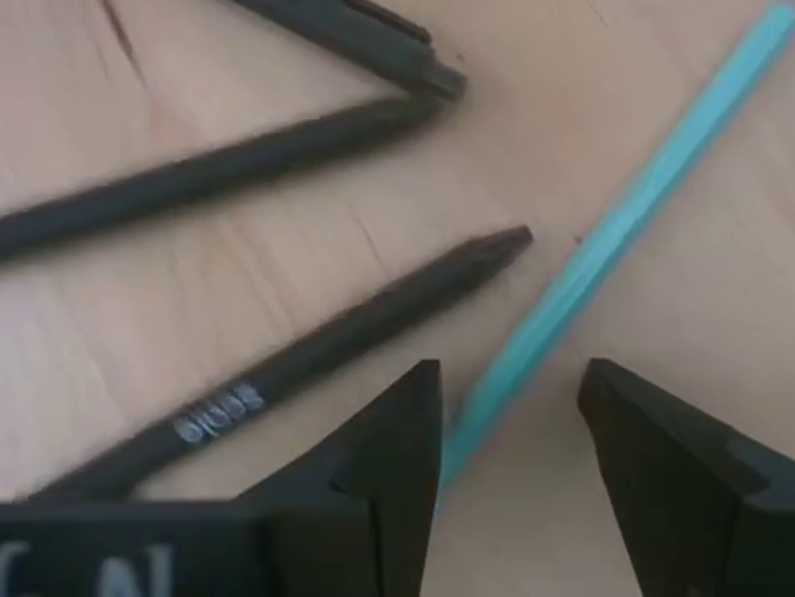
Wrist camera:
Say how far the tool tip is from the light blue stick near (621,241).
35 millimeters

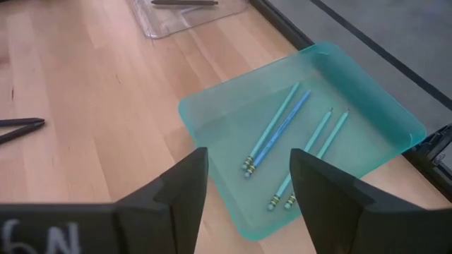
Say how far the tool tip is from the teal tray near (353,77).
303 millimeters

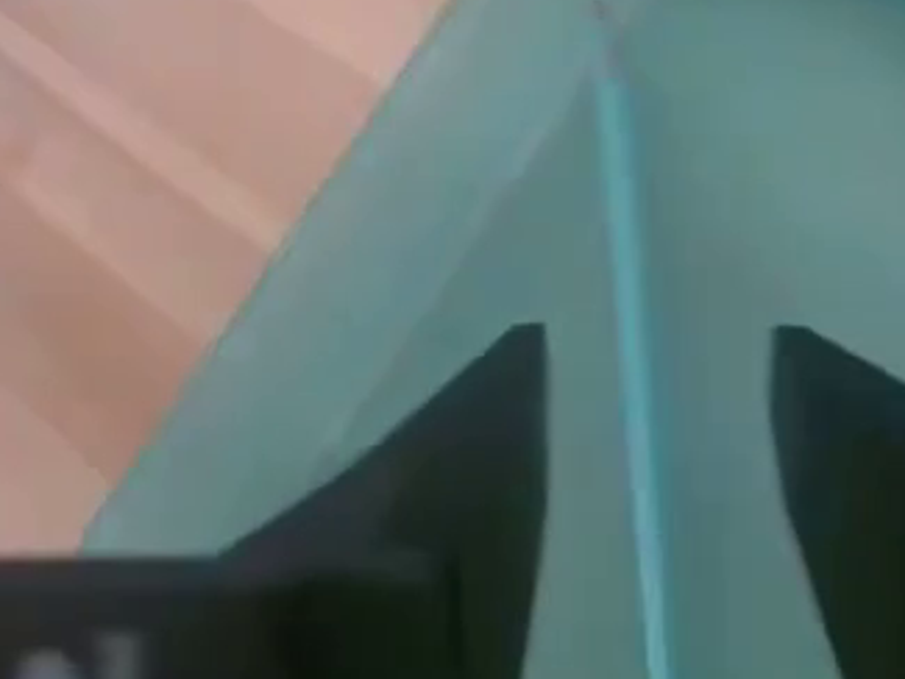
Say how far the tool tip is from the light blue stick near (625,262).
124 millimeters

